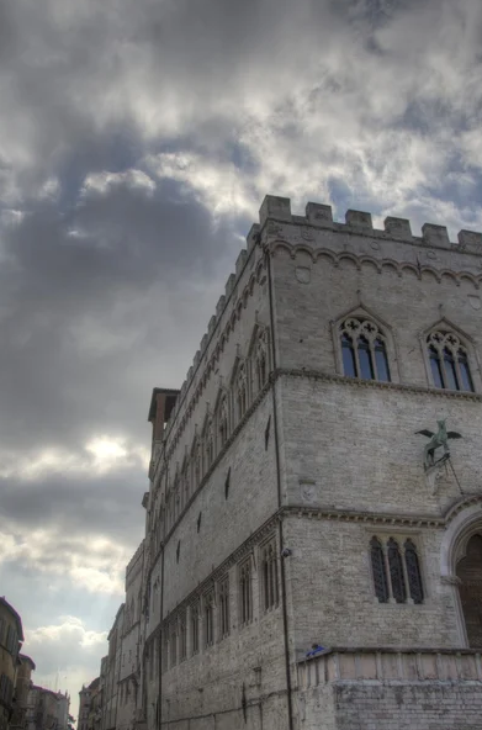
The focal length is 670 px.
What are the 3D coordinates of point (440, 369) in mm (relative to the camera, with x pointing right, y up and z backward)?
(6222, -133, -20916)

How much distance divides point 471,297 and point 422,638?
1160 centimetres

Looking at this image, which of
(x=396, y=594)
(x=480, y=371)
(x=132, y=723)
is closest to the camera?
(x=396, y=594)

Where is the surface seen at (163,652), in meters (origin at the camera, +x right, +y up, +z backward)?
(-3.58, -13.26, -30.97)

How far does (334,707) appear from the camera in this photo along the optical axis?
12839 mm

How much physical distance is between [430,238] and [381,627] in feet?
44.2

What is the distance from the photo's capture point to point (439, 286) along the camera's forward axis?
22629mm

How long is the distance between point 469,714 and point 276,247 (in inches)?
550

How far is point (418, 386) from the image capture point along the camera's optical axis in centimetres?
2000

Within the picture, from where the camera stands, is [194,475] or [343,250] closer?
[343,250]

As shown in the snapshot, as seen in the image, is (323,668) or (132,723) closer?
(323,668)

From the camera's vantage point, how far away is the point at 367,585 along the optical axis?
1648cm

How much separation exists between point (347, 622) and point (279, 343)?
25.5 feet

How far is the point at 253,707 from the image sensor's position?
1770 centimetres

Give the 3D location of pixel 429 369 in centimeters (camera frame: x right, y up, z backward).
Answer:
(579, -13, -2062)

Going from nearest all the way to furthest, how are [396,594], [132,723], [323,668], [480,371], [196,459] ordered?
[323,668] → [396,594] → [480,371] → [196,459] → [132,723]

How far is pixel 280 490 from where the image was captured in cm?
1741

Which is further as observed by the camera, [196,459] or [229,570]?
[196,459]

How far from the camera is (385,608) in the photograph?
53.3 ft

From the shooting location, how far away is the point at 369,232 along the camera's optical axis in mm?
22909

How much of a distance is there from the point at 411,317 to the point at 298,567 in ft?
30.8

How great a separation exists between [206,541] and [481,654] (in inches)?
509

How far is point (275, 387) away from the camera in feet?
62.4
